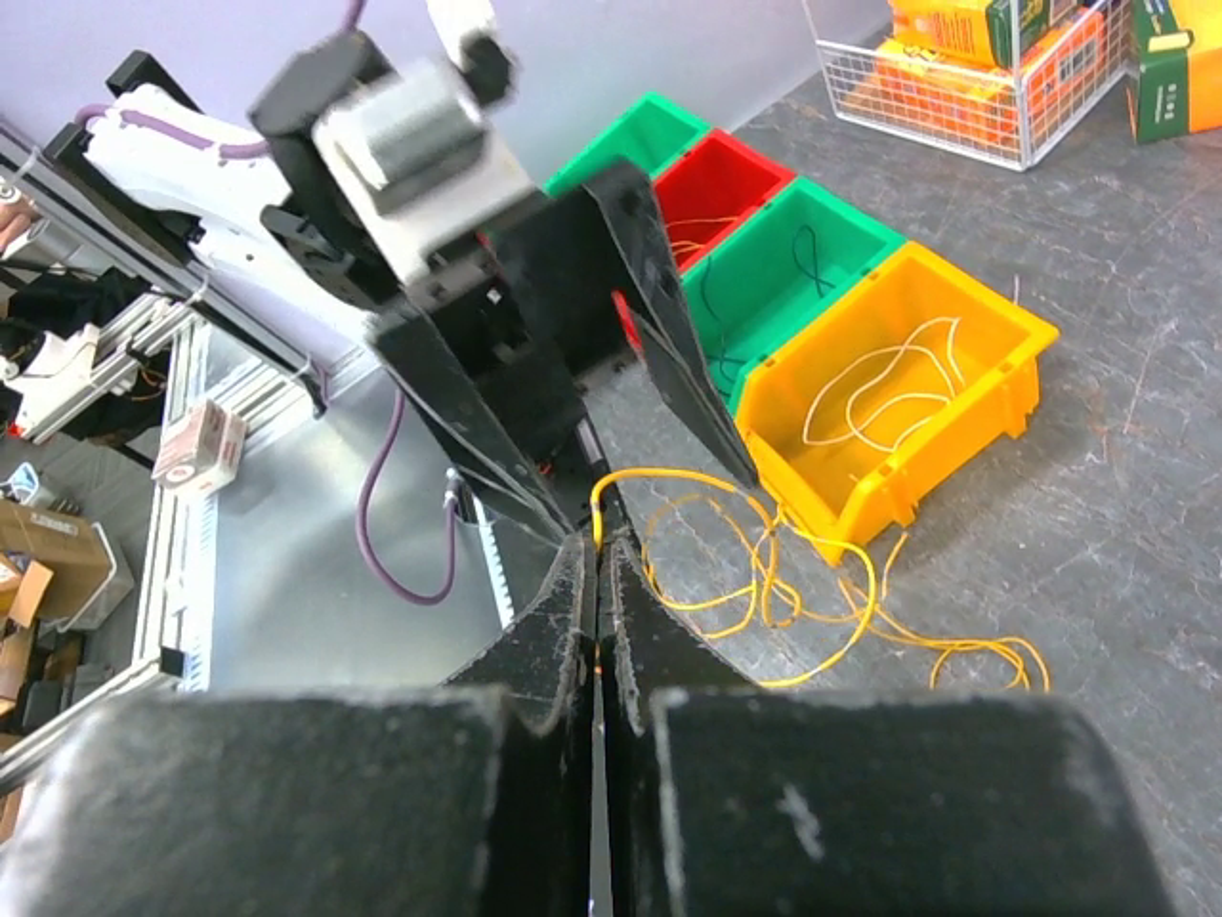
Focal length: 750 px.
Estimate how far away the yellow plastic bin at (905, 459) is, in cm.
44.6
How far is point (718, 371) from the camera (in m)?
0.614
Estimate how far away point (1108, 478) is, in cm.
43.4
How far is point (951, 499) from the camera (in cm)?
47.4
